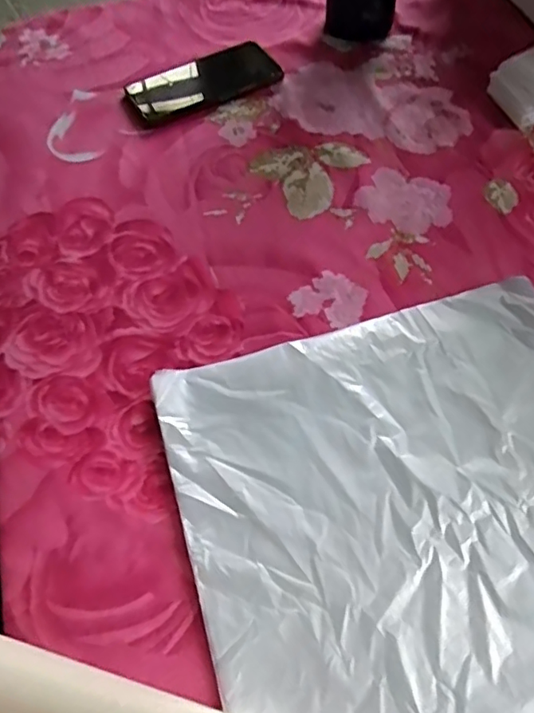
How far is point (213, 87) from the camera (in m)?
0.610
